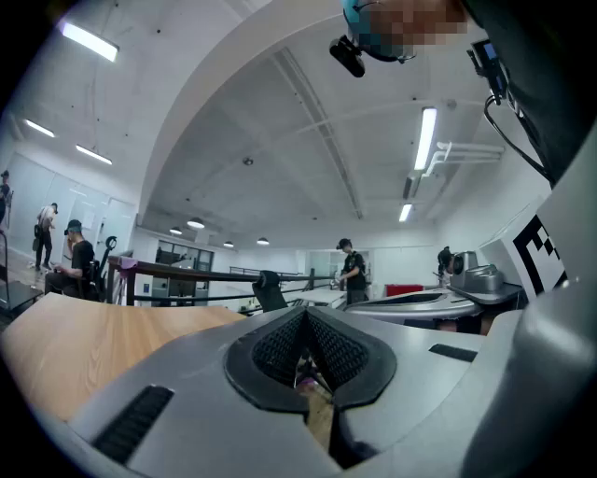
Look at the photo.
**Estimate the distance between the camera and the point at [239, 140].
[a] 0.2 meters [b] 0.5 meters [c] 2.3 meters [d] 1.1 meters**
c

**Compute the depth of the point at [265, 166] in camera coordinates.
[a] 1.4 meters [b] 6.5 meters [c] 3.0 meters**
c

**Is the point at [379, 269] farther from the camera than the point at [312, 161], or is it the other way around?
[a] the point at [312, 161] [b] the point at [379, 269]**
b

**How far does the camera sit from the point at [296, 226]?
[a] 3.8 meters [b] 6.1 meters**
b

**From the camera, how far is the point at [254, 136]?
[a] 2.3 meters [b] 1.2 meters [c] 4.4 meters [d] 8.6 meters**
a

**Find the distance between the point at [232, 114] and the camera.
[a] 1.2 meters [b] 1.8 meters**
b

**I need the actual distance from the point at [296, 226] to the point at [265, 166], not the on-screen one.
[a] 6.4 meters [b] 12.3 meters [c] 3.4 meters [d] 23.6 meters**
c

